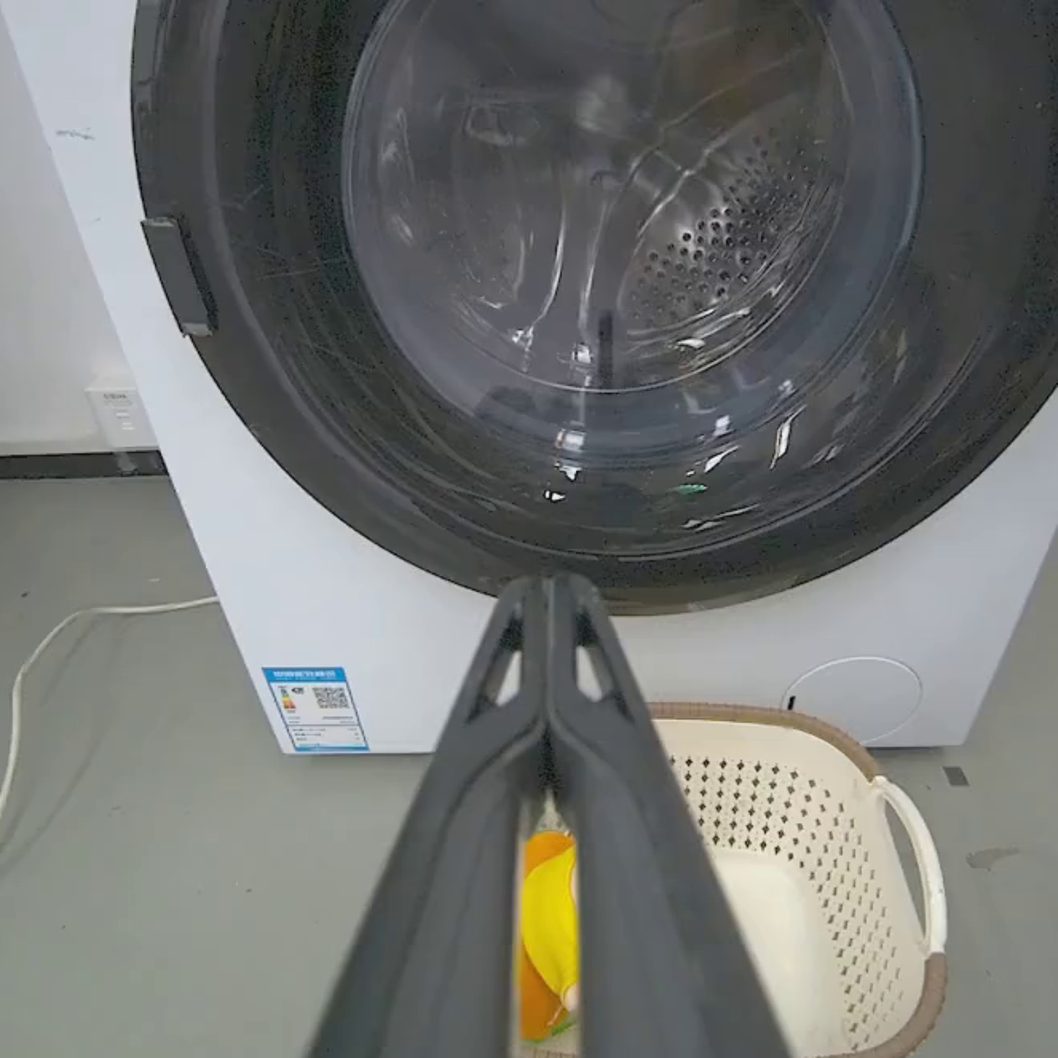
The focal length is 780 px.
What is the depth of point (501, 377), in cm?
50.4
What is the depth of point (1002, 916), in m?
0.59
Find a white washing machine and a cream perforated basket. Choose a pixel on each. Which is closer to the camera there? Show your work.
White washing machine: pixel (621, 292), depth ≈ 47.9 cm
Cream perforated basket: pixel (792, 800), depth ≈ 58.6 cm
Depths: 47.9 < 58.6
Closer: white washing machine
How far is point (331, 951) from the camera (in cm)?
59.7
